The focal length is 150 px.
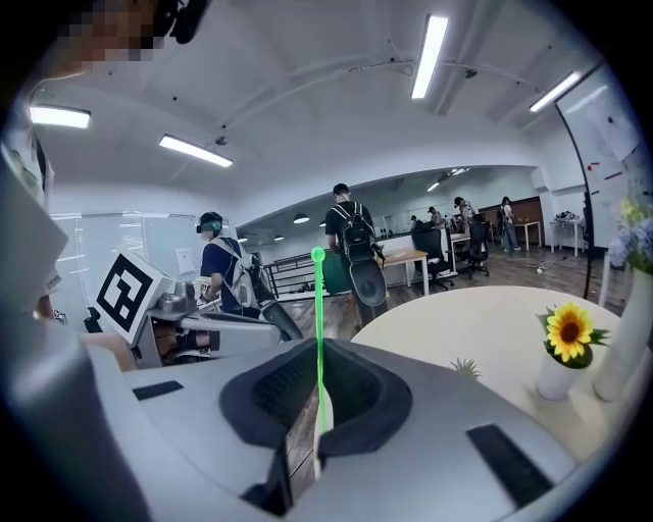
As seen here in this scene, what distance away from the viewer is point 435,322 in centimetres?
46.2

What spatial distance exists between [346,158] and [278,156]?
4.793ft

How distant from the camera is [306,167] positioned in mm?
2795

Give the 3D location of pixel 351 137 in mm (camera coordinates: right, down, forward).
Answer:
(516, -2431, 2462)

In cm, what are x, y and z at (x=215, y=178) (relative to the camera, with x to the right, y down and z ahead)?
(-251.7, -194.2, 285.7)

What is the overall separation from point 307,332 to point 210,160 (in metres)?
2.90

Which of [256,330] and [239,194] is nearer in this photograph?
[256,330]

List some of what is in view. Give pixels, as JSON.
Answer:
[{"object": "green star stick", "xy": [318, 335]}]

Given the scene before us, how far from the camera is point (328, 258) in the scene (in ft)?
9.28

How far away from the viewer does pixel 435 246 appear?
2209 millimetres

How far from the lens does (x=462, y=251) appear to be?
2.24 meters

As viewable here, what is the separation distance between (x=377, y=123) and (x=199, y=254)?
4222 mm

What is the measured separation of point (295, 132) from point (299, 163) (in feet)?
2.35

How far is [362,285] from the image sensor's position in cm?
142.3

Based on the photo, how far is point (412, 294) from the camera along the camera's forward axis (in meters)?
2.24

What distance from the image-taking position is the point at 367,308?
5.051 ft

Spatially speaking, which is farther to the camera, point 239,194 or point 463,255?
point 239,194

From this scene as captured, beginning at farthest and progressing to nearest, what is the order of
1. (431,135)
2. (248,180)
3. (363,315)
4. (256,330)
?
(248,180), (431,135), (363,315), (256,330)
